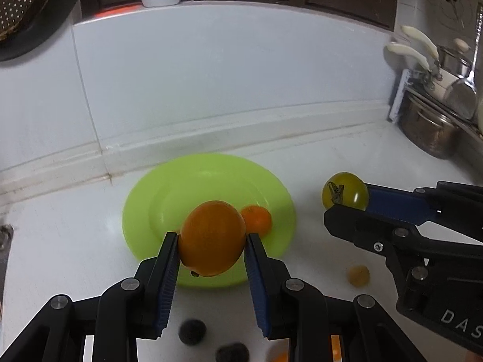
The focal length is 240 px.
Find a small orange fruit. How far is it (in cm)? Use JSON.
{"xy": [256, 220], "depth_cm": 26.4}
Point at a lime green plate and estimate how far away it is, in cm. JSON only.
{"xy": [175, 194], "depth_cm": 33.5}
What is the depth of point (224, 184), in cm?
34.9
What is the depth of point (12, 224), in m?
0.29
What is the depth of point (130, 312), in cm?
6.4
